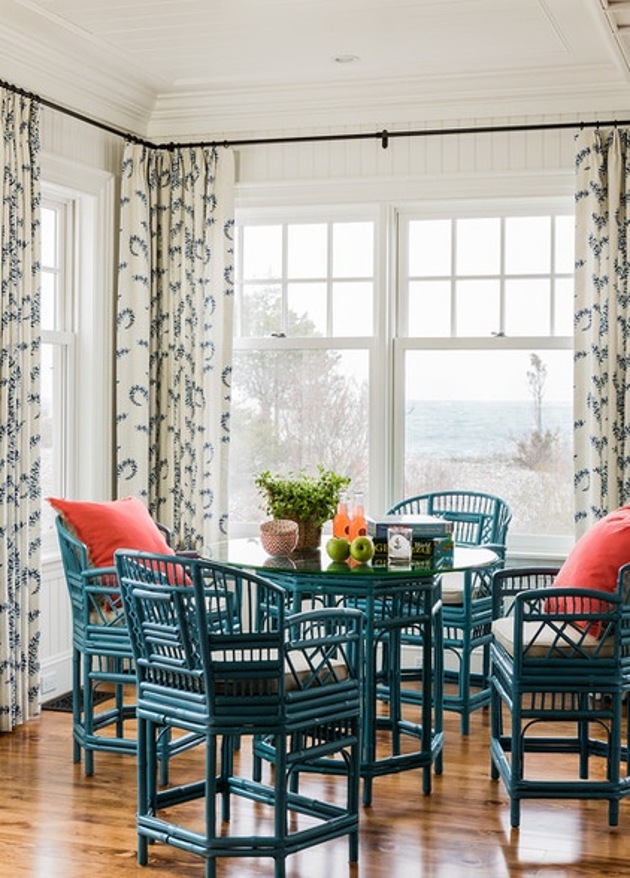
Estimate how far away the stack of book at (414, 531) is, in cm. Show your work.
Edge pixels: (367, 533), (452, 535)
True span ≈ 30.9 cm
Span in the image = √((452 − 367)² + (535 − 533)²) = 85 px
Focal length ≈ 1150 px
Depth = focal length × true span ÷ span in the image = 1150 × 30.9 ÷ 85 = 418.1 cm
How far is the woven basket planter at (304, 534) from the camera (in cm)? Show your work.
Edge pixels: (306, 519), (306, 554)
True span ≈ 13.5 cm
Span in the image = 554 − 519 = 35 px
Depth = focal length × true span ÷ span in the image = 1150 × 13.5 ÷ 35 = 443.6 cm
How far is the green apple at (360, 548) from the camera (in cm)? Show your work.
Edge pixels: (362, 536), (362, 564)
True span ≈ 10.1 cm
Span in the image = 564 − 536 = 28 px
Depth = focal length × true span ÷ span in the image = 1150 × 10.1 ÷ 28 = 414.8 cm
